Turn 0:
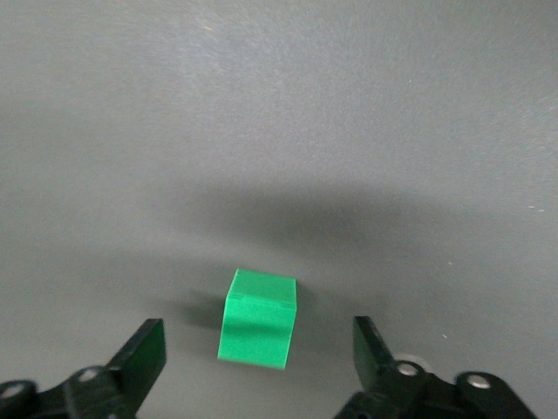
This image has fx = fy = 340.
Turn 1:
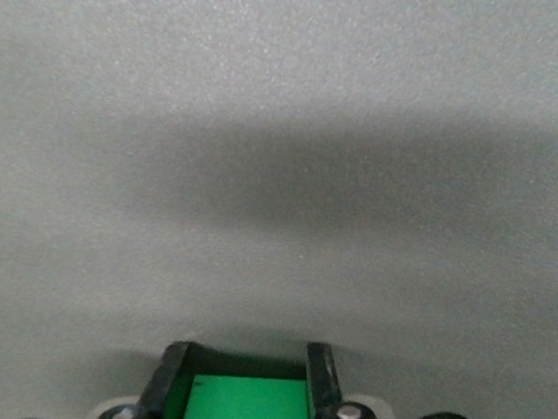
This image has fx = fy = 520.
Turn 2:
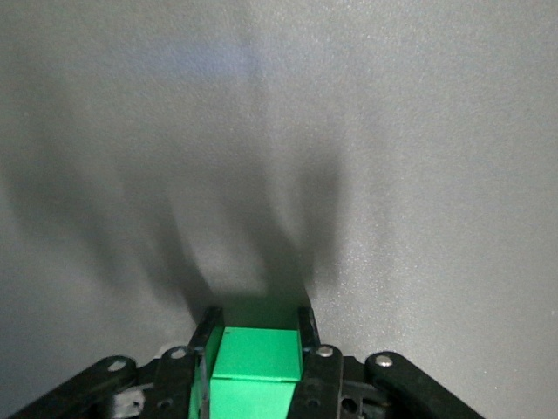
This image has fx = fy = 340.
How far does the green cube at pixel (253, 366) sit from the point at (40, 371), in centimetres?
11.3 centimetres
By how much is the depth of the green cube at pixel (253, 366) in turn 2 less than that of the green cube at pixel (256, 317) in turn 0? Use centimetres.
3.2 centimetres
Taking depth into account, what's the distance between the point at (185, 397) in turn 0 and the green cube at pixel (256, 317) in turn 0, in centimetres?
9.4 centimetres
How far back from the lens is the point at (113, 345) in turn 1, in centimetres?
15.2 centimetres
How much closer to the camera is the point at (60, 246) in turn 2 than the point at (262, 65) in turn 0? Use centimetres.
2.4 centimetres
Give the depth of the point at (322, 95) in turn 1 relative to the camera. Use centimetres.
12.9 centimetres
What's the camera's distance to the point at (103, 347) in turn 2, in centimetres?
15.9 centimetres
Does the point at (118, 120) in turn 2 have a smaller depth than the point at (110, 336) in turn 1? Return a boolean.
true
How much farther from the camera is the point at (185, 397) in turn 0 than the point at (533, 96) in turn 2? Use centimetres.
8.3 centimetres
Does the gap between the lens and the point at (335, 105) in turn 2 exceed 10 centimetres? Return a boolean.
true
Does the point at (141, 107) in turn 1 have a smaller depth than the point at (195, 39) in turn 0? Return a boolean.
true
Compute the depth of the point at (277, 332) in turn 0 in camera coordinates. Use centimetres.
16.3 centimetres
